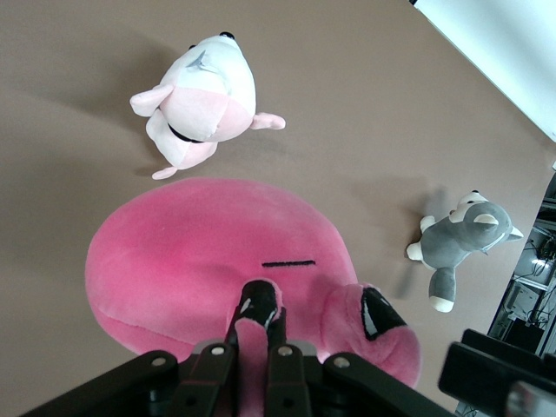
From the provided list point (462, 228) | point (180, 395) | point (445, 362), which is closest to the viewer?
point (180, 395)

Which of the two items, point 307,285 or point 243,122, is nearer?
point 307,285

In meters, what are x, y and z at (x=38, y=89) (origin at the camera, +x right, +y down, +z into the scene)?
(-0.282, -0.142, 0.388)

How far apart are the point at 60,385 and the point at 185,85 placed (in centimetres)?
45.0

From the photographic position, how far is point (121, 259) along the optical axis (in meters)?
0.176

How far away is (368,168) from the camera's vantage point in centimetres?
65.8

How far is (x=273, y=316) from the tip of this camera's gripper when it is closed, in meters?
0.033

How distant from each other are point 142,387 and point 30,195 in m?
0.409

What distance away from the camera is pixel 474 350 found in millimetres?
215

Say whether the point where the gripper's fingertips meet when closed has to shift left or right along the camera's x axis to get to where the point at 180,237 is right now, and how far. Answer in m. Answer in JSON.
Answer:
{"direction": "left", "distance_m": 0.043}

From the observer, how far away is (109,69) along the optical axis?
1.369ft

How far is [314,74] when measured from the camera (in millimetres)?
555

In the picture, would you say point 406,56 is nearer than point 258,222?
No

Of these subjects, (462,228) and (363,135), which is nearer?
(363,135)

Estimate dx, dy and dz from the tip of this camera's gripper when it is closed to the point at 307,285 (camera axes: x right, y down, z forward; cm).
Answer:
(2.4, -2.5, 0.5)

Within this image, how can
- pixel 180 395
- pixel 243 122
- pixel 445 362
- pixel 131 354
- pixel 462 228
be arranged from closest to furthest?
pixel 180 395 → pixel 445 362 → pixel 243 122 → pixel 131 354 → pixel 462 228

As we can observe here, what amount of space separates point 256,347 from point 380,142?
0.606 metres

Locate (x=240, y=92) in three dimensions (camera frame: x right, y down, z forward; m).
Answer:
(-0.041, -0.122, 0.342)

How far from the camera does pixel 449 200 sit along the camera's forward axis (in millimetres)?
805

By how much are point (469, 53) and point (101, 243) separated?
0.822 m

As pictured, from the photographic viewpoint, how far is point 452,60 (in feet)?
2.308

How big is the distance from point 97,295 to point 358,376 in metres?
0.136

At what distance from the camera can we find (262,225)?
0.601 feet

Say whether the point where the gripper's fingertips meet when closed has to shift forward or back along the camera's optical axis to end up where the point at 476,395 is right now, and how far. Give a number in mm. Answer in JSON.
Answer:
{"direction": "forward", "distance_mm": 41}

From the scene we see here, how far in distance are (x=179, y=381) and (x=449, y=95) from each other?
79.4 cm

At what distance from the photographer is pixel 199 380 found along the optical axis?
9.5 centimetres

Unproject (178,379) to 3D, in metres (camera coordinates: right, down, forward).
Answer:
(-0.033, 0.055, 0.109)
